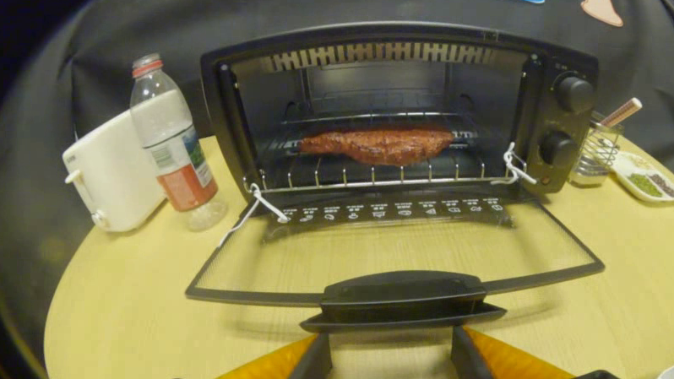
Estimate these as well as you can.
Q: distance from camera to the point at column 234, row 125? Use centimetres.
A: 23.5
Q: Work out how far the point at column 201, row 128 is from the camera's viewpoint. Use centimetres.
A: 59.4
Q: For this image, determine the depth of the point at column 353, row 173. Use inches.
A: 10.8
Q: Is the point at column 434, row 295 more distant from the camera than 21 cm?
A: No
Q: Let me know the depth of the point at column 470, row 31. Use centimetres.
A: 15.2
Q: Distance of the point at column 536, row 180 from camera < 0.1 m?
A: No
